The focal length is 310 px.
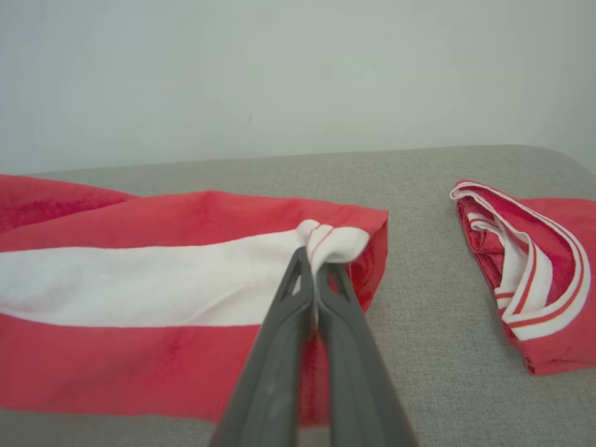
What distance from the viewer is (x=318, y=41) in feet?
1.698

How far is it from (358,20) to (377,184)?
12.04 inches

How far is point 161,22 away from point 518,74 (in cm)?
60.9

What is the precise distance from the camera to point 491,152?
0.412 m

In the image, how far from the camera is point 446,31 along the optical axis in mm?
482

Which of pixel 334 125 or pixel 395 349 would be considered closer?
pixel 395 349

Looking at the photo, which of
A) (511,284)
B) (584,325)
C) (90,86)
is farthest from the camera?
(90,86)

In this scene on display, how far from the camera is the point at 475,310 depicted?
0.701ft

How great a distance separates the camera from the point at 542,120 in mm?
538

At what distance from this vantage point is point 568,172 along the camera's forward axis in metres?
0.363

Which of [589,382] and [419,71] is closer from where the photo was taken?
[589,382]

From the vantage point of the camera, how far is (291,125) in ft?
1.994

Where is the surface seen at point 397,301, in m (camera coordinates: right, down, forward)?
(0.078, 0.061, 0.227)

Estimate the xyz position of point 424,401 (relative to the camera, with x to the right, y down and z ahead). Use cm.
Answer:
(7.9, 11.2, 17.5)

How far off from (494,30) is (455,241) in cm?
42.0

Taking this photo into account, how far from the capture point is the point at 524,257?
209 millimetres

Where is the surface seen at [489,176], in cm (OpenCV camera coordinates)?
(23.2, -5.8, 35.1)

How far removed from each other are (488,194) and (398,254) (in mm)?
103

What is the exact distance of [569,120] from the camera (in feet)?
1.743

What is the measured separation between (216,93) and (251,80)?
0.072 meters

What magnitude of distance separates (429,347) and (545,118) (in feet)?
1.898

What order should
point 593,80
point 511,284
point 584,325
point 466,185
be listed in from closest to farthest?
point 584,325 < point 511,284 < point 466,185 < point 593,80

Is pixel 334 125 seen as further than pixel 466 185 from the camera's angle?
Yes
